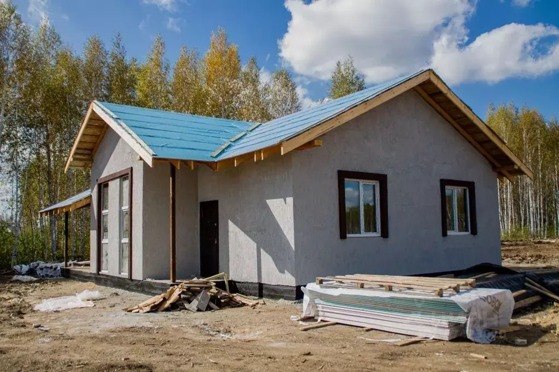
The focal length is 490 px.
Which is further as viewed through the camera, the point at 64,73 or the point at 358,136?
the point at 64,73

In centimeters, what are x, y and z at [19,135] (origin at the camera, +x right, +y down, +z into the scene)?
(-1075, -209, 2016)

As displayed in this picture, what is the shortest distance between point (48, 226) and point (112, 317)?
18607 mm

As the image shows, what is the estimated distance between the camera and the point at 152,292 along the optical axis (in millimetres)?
10898

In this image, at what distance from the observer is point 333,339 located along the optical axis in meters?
6.30

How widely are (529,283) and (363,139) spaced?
170 inches

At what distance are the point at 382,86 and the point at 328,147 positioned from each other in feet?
7.23

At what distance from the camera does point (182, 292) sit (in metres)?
9.10

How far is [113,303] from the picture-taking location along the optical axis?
10.1 meters

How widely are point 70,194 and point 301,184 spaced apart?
53.9 ft

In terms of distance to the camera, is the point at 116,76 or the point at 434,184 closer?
the point at 434,184

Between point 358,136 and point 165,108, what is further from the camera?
point 165,108

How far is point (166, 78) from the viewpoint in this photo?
95.8 feet

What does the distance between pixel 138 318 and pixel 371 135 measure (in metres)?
6.06

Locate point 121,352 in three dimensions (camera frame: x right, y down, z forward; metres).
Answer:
(-1.86, 1.96, 5.71)

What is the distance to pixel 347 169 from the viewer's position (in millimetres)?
10055

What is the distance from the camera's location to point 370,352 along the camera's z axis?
5.55m

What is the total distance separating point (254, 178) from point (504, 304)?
530 cm

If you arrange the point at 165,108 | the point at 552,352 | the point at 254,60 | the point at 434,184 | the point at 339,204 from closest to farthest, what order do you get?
the point at 552,352 → the point at 339,204 → the point at 434,184 → the point at 165,108 → the point at 254,60

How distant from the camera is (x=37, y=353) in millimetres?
5727

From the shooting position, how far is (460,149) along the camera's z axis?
12727mm

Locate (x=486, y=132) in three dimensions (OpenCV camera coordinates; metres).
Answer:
(5.19, -1.35, 12.23)

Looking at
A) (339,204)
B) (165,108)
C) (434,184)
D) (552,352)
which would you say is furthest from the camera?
(165,108)
